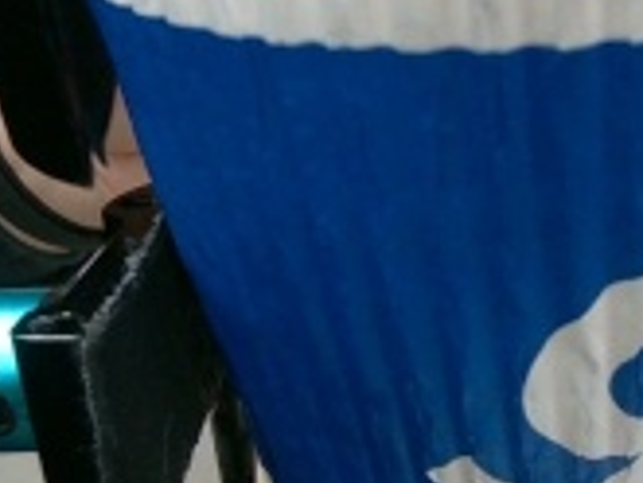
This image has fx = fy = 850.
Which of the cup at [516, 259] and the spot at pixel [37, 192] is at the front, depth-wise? cup at [516, 259]
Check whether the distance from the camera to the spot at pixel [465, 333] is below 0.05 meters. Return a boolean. false
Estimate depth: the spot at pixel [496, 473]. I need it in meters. 0.087
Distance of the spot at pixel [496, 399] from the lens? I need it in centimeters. 7.6
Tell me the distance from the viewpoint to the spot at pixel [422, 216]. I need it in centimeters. 7.0
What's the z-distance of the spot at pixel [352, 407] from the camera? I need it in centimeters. 7.9
